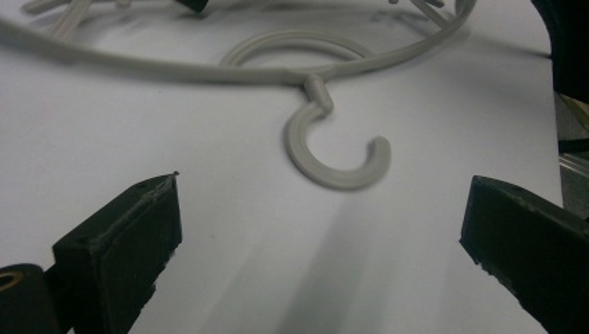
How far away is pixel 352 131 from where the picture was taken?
0.640 feet

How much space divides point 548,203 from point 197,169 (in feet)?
0.473

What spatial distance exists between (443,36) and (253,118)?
8.26 inches

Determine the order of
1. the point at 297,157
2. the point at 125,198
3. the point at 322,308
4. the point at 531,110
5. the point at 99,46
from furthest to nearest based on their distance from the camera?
the point at 531,110 → the point at 99,46 → the point at 297,157 → the point at 322,308 → the point at 125,198

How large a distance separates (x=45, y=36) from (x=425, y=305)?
0.285m

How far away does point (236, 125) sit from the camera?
0.604ft

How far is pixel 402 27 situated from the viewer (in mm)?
287

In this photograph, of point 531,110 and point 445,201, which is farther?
point 531,110

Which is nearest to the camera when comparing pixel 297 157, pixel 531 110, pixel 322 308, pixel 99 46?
pixel 322 308

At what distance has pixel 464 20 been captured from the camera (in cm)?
30.6

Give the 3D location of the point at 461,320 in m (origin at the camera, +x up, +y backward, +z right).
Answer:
(-0.070, -0.134, 0.076)

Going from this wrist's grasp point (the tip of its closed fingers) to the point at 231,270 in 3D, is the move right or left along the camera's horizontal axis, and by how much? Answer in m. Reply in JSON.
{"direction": "left", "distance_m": 0.038}

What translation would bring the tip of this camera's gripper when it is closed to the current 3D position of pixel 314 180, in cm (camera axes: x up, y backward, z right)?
(-0.1, -5.6, 0.1)

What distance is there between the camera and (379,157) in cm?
18.5

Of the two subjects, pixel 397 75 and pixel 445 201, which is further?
pixel 397 75

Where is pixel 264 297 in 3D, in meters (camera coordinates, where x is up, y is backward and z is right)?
(-0.056, -0.128, -0.012)

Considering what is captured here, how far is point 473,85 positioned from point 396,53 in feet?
0.226

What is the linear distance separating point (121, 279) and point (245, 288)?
74mm

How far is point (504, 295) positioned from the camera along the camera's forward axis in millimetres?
145

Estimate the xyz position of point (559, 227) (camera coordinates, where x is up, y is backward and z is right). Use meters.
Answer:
(-0.013, -0.064, 0.057)

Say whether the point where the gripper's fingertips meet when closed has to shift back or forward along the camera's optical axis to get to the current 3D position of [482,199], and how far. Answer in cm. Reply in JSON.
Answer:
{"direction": "back", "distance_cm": 3.1}

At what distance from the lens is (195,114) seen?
0.605ft

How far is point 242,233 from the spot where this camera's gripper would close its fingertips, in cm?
5.3

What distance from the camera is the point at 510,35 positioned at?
309mm

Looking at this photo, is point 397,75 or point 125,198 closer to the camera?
point 125,198

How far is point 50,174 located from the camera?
148mm
